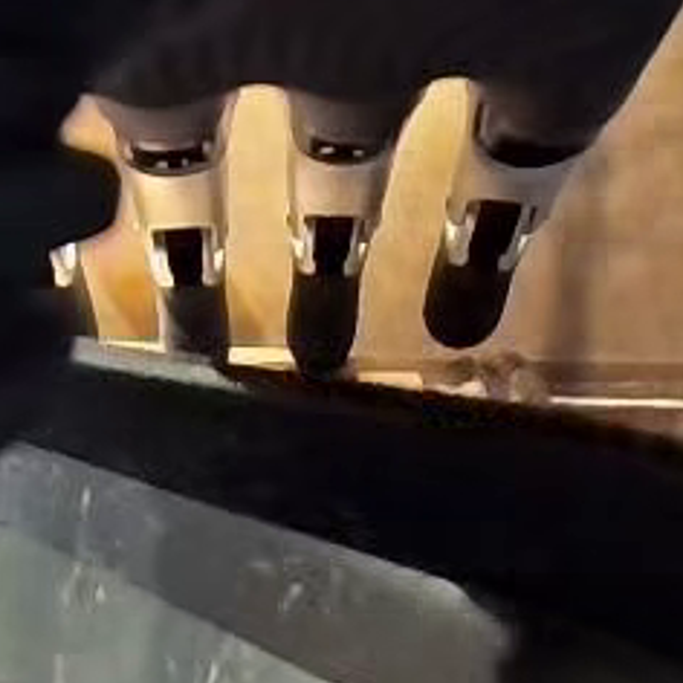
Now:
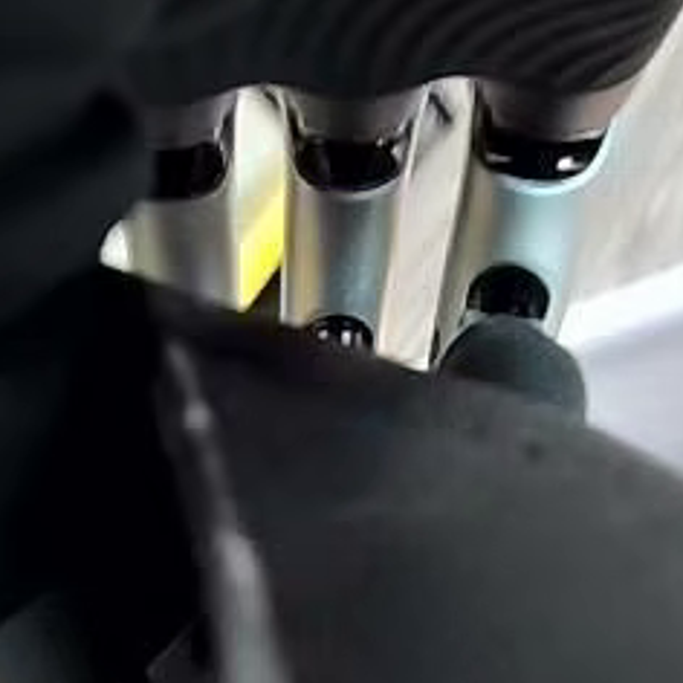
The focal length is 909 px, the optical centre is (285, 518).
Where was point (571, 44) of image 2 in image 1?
on the gripper
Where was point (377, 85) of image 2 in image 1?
on the gripper
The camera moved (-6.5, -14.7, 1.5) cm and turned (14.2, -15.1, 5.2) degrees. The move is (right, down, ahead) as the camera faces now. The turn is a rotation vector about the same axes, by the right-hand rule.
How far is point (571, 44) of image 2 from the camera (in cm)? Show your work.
In image 1: it moves with the camera, so can't triangulate
Estimated depth ≈ 9.4 cm
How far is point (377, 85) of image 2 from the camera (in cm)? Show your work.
In image 1: it moves with the camera, so can't triangulate
Estimated depth ≈ 9.3 cm
